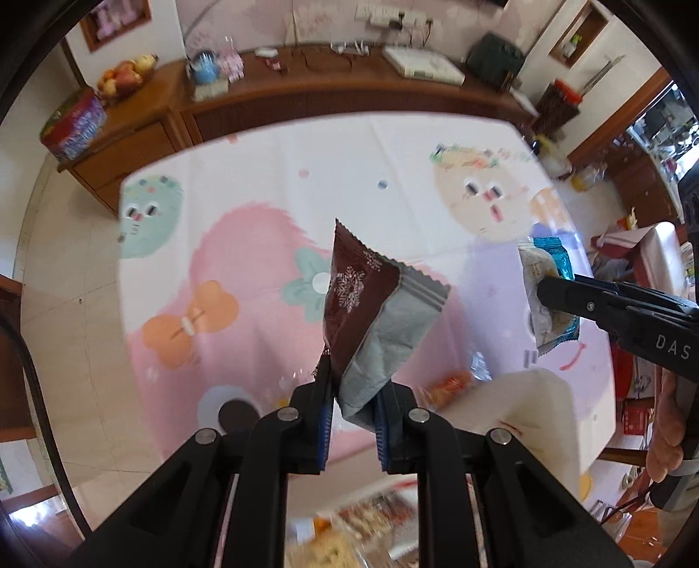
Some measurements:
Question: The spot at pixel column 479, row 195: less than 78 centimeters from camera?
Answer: yes

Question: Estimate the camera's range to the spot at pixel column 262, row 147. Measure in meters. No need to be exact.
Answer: The camera is 0.28 meters from the spot at pixel column 262, row 147.

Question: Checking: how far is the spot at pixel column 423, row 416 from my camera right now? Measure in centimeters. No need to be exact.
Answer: Its depth is about 8 centimeters.

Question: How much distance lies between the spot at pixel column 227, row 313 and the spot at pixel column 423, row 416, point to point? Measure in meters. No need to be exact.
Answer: Around 0.21 meters.

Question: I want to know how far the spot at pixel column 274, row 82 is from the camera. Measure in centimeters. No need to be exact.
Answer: 70 centimeters from the camera.

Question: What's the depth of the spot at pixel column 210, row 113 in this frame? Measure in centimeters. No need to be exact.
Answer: I'd say 71 centimeters.

